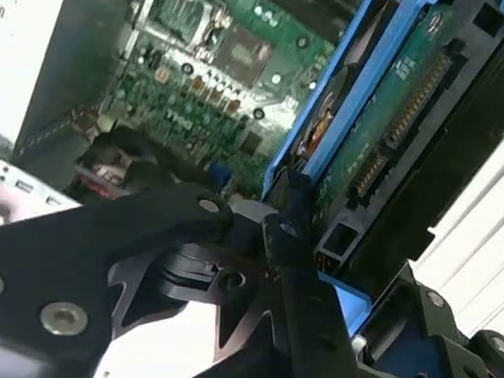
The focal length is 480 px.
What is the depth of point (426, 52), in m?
0.117
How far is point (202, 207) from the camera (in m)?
0.110
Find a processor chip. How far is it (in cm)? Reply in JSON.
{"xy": [242, 54], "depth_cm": 42.0}
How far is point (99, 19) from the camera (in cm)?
34.3
